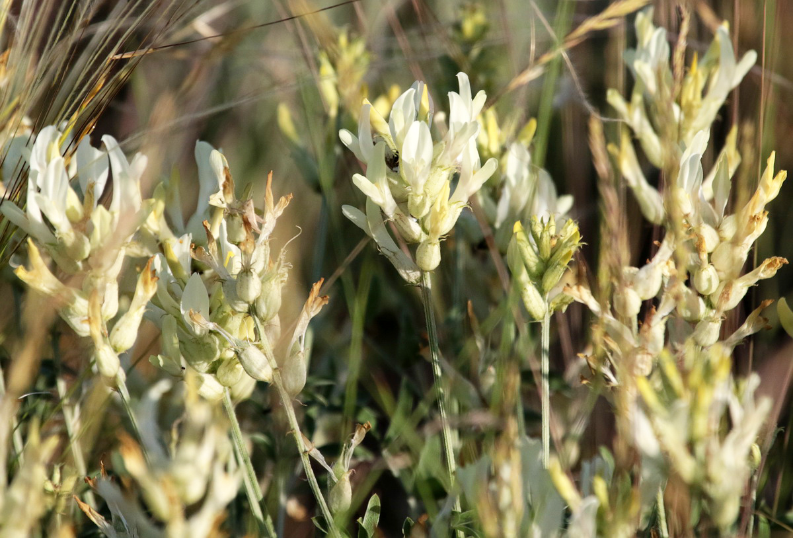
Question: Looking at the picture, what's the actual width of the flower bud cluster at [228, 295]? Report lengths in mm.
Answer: 35 mm

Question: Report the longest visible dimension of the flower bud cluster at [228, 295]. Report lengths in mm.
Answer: 49 mm

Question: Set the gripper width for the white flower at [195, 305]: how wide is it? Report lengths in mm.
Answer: 6 mm

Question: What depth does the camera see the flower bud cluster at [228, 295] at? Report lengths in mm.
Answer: 232 mm

